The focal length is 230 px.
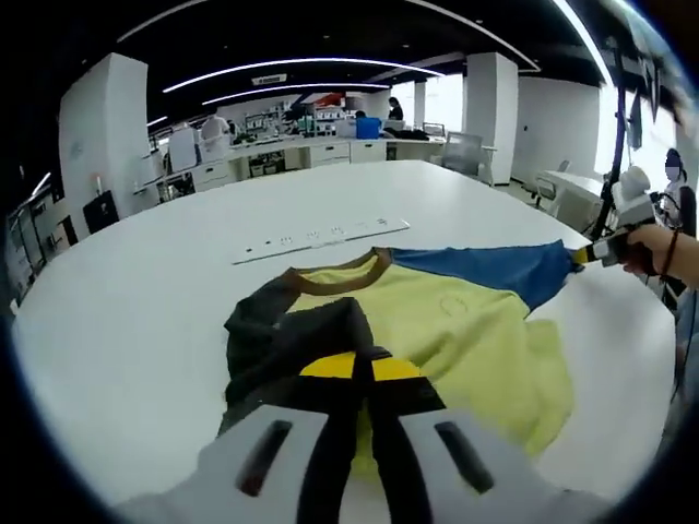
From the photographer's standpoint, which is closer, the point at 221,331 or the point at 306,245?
the point at 221,331

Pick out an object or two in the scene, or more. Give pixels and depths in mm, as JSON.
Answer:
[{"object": "shirt", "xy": [459, 333], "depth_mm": 144}, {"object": "white strip", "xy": [322, 238], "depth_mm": 359}]

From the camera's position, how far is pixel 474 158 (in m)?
2.25

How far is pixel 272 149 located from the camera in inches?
78.43

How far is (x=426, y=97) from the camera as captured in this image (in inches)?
194.57

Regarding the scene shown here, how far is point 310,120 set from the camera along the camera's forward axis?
4.69 metres

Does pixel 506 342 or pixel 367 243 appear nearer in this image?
pixel 506 342

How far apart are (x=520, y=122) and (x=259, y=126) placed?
6.34 meters

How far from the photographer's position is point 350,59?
3.69 meters

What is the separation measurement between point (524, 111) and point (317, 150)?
4.49 metres

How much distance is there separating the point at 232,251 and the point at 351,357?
12.10 inches

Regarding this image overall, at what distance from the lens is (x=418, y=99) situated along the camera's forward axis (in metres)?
5.19

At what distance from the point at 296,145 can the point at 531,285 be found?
228.1 cm

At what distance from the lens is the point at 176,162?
1453mm

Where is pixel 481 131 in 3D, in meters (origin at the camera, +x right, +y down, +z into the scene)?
(2.226, -2.287, 3.347)

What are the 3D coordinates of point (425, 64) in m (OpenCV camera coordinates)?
(1.645, -4.790, 4.103)

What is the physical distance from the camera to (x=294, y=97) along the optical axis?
5.27 metres

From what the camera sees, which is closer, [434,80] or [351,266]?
[351,266]
